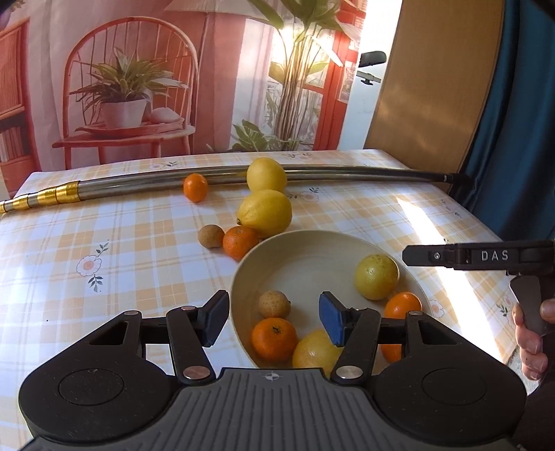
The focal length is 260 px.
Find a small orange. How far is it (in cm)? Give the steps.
Location: (195, 187)
Opposite edges: (182, 188), (208, 188)
Span in pixels = 208 - 182 = 26 px
Physical span ≈ 3.4 cm
Depth = focal length * physical span / span in pixels = 260 * 3.4 / 26 = 34.0 cm
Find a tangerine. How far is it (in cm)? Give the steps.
Location: (240, 242)
Opposite edges: (225, 253), (251, 228)
Span in pixels = sqrt((251 - 225)^2 + (253 - 228)^2) = 36 px
Physical span ≈ 3.7 cm
Depth = focal length * physical span / span in pixels = 260 * 3.7 / 36 = 26.7 cm
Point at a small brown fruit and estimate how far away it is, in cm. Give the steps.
Location: (274, 304)
Opposite edges: (257, 304), (290, 304)
Span in pixels = 290 - 257 = 33 px
Physical span ≈ 2.7 cm
Depth = focal length * physical span / span in pixels = 260 * 2.7 / 33 = 21.3 cm
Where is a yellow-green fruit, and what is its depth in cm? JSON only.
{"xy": [314, 354], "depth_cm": 15.3}
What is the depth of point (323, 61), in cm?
66.6
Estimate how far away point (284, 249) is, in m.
0.270
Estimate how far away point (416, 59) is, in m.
0.523
